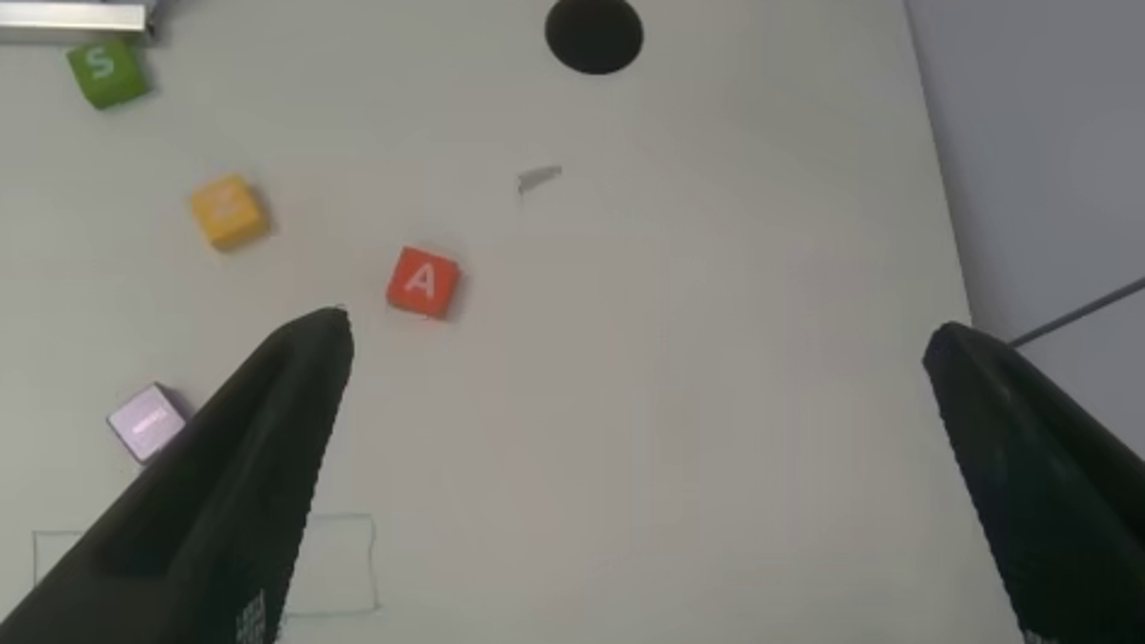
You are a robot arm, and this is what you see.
Is the green square less than 0.05 m in width? Write 1 for yes and 0 for no.
1
Express, in the camera's frame, the shift needed to bring the green square at x=109, y=75 to the location of the yellow block at x=227, y=208: left/right, up/down, forward/back.
0.070 m right, 0.074 m down and 0.012 m back.
Starting at the purple block at x=145, y=423 in the picture, would you move down or up to reach the green square?
Up.
Does the yellow block at x=227, y=208 measure wider than 0.07 m? Write 1 for yes and 0 for no.
0
answer left or right: which way must the purple block at x=145, y=423 move to be horizontally centred in the image?
Right.
